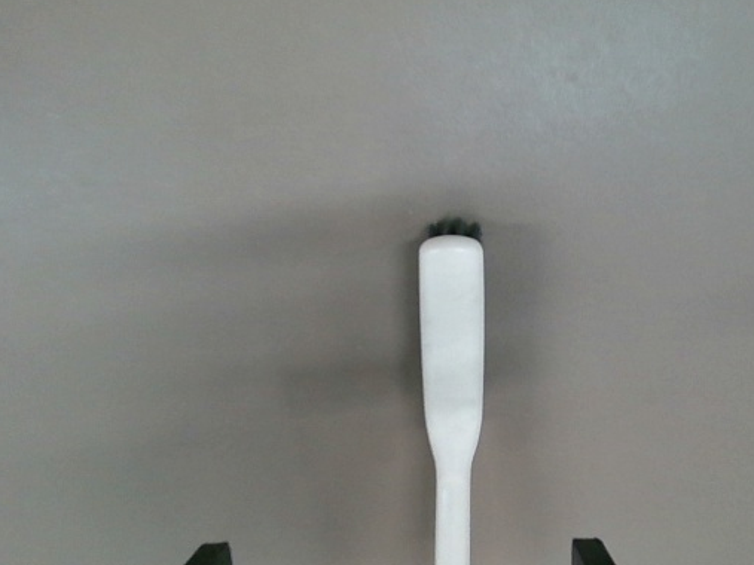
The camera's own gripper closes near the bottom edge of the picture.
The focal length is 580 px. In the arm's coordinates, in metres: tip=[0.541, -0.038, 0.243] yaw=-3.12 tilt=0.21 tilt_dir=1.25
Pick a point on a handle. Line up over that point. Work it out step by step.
Handle: pixel (452, 541)
Where the gripper would land: (443, 331)
Gap right in the picture ≈ 0.007 m
Gap up in the picture ≈ -0.151 m
Picture right, in the arm's axes = (cos(yaw), sin(yaw)) = (cos(-3.12), sin(-3.12)) = (-1.000, -0.022)
Picture up, in the arm's axes = (-sin(yaw), cos(yaw)) = (0.022, -1.000)
Move = gap right · picture right + gap up · picture up = 0.007 · (-1.000, -0.022) + (-0.151) · (0.022, -1.000) = (-0.010, 0.151) m
New position = tip + move = (0.541, -0.038) + (-0.010, 0.151) = (0.531, 0.113) m
Length of the move = √((-0.010)² + 0.151²) = 0.151 m
Lined up already (within 0.02 m)? 0.151 ≥ 0.02, so no
